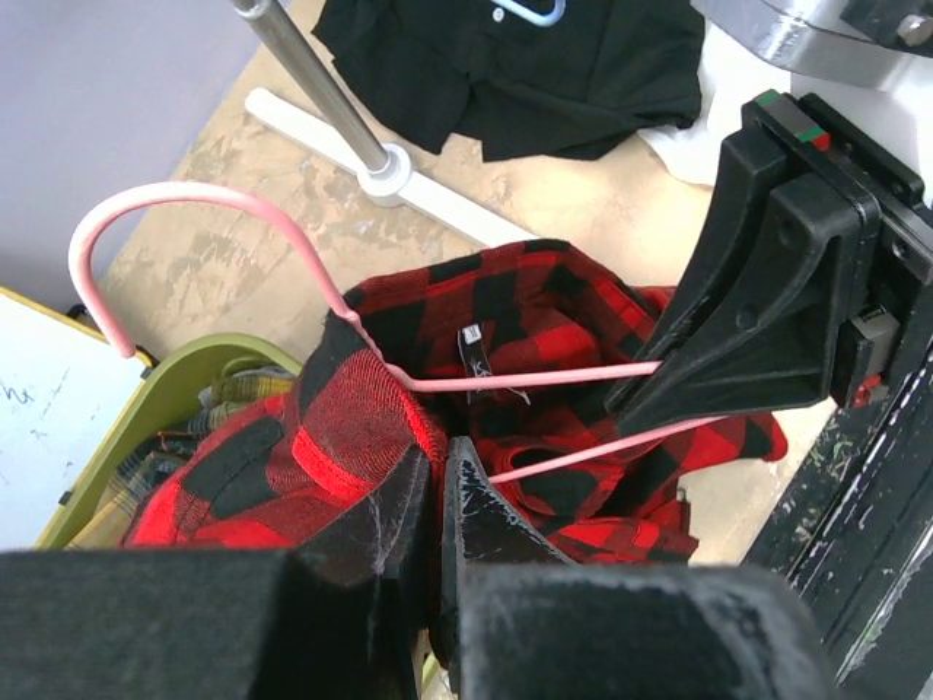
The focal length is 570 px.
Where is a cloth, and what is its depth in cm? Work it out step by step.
Location: (569, 88)
Endpoints: (344, 80), (697, 80)
Span in pixels = 697 - 344 = 353 px
True span: about 34.3 cm
Depth = focal length * true span / span in pixels = 570 * 34.3 / 353 = 55.4 cm
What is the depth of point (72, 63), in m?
0.503
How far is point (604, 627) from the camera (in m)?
0.031
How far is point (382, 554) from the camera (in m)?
0.076
